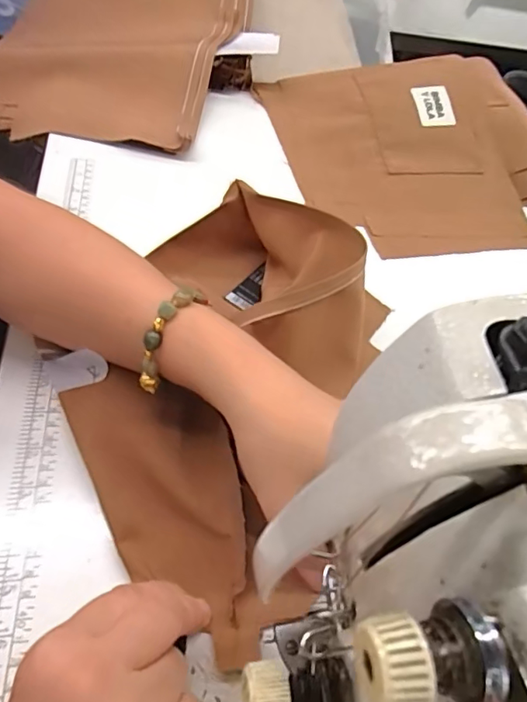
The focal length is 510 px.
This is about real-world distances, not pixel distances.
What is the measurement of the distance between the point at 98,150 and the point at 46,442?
12.91 inches

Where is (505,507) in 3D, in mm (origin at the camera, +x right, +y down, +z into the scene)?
(47, 31, 102)

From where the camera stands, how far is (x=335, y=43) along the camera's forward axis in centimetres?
79.7

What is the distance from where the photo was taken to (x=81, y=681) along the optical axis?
186mm

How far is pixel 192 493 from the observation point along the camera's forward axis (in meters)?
0.291

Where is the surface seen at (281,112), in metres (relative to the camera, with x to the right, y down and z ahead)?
(0.021, -0.279, 0.591)

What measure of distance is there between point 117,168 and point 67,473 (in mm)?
344

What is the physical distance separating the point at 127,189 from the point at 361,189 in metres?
0.248

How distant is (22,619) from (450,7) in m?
1.053

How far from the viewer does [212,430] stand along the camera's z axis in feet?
1.077

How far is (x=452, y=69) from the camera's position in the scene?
0.611m

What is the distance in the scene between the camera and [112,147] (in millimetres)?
507

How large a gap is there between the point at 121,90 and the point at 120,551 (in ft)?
1.602

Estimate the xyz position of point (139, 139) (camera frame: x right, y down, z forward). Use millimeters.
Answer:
(-124, -211, 500)

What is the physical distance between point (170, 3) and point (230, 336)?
63.0 centimetres

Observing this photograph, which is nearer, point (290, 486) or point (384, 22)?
point (290, 486)

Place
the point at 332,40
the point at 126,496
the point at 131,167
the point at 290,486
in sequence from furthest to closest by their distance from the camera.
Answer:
the point at 332,40 → the point at 131,167 → the point at 126,496 → the point at 290,486

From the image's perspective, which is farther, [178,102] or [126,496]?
[178,102]

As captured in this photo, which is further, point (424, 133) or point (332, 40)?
point (332, 40)

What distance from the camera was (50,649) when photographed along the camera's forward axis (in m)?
0.196

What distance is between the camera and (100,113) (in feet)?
1.761

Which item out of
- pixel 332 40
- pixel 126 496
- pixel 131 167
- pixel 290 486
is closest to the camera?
pixel 290 486

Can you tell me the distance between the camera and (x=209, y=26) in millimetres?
666
